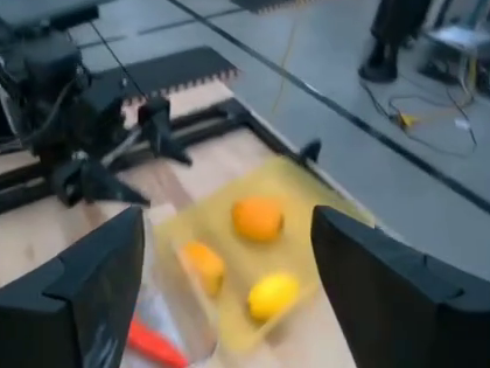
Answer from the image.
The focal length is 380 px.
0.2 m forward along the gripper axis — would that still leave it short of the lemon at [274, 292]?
yes
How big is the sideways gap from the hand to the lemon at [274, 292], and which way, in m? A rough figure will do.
right by 0.09
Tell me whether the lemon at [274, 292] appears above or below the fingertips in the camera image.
below
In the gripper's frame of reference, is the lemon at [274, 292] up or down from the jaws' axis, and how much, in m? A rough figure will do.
down by 0.25
